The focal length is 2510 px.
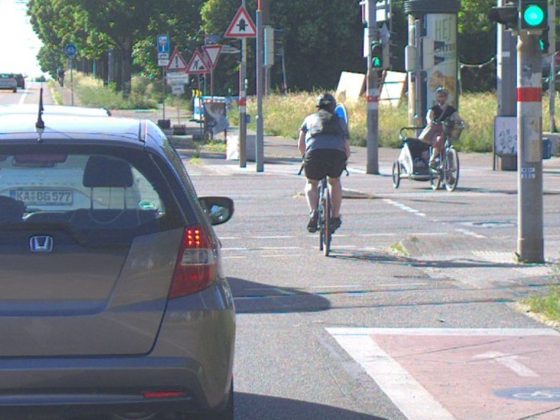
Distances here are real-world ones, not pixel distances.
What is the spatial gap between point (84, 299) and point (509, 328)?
27.2ft

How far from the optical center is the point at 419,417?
1292 centimetres

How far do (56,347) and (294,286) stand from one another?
39.8 ft

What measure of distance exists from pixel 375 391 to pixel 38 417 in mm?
4214

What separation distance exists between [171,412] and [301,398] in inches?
138

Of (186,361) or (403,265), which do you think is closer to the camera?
(186,361)

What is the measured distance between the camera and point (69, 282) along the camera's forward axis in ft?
33.2

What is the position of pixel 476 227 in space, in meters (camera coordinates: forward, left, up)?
(32.26, -2.52, -0.21)

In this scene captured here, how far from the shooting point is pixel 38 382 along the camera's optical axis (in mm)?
10061

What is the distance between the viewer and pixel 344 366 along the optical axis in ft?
50.4

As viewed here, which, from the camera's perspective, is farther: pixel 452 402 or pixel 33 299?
pixel 452 402

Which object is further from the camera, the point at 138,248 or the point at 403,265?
the point at 403,265

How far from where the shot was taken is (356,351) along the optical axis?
16265mm

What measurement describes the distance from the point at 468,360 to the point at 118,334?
19.8 feet

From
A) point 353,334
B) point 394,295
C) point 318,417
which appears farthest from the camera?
point 394,295

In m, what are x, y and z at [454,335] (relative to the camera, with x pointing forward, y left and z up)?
(17.37, -1.20, -0.86)

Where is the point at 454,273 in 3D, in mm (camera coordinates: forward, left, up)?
(24667, -1708, -617)

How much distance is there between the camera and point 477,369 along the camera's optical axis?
50.3 feet

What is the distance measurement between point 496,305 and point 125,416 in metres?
10.4

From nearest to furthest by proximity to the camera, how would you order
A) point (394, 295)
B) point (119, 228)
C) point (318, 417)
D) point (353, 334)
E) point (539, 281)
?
1. point (119, 228)
2. point (318, 417)
3. point (353, 334)
4. point (394, 295)
5. point (539, 281)

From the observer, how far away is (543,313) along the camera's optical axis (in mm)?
19334

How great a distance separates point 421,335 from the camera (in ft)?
56.9

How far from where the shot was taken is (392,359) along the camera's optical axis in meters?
15.7
